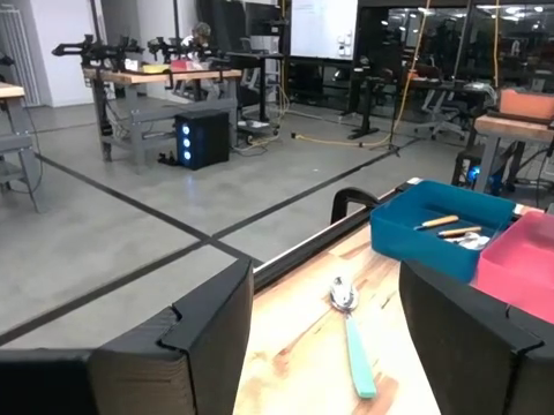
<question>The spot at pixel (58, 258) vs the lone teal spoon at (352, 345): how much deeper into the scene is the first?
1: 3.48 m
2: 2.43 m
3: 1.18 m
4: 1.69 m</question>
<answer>4</answer>
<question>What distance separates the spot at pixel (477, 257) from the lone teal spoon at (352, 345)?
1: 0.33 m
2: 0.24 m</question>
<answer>2</answer>
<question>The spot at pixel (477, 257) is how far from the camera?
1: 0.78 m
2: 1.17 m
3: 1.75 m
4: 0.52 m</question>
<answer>4</answer>
